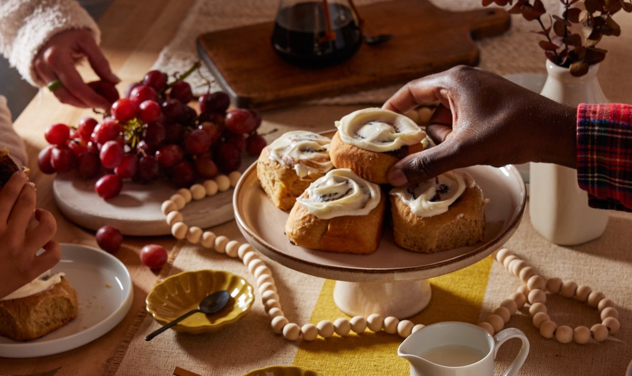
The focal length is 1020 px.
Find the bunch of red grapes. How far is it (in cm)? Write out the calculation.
Pixel: (153, 136)
Endpoints: (39, 153), (259, 125)
Size in pixels = √((259 - 39)² + (153 - 125)²) = 222 px
Physical size ≈ 27.0 cm
Distance from the camera = focal length × physical size / size in pixels = 1020 × 27.0 / 222 = 124.1 cm
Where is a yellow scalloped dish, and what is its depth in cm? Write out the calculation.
Pixel: (191, 297)
Endpoints: (147, 303), (254, 296)
Size in pixels = √((254 - 147)² + (303 - 296)²) = 107 px
Physical size ≈ 10.9 cm
Distance from the camera = focal length × physical size / size in pixels = 1020 × 10.9 / 107 = 103.9 cm
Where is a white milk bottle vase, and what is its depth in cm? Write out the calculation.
Pixel: (560, 181)
Endpoints: (562, 244), (569, 71)
Size in pixels = √((569 - 562)² + (244 - 71)²) = 173 px
Physical size ≈ 18.7 cm
Distance from the camera = focal length × physical size / size in pixels = 1020 × 18.7 / 173 = 110.3 cm
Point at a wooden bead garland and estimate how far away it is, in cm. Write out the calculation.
Pixel: (391, 322)
Endpoints: (173, 234), (615, 328)
Size in pixels = √((615 - 173)² + (328 - 234)²) = 452 px
Physical size ≈ 45.7 cm
Distance from the camera = focal length × physical size / size in pixels = 1020 × 45.7 / 452 = 103.1 cm
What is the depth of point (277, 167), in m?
1.03
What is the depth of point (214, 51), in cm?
154.7
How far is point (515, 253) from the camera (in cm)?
111.6
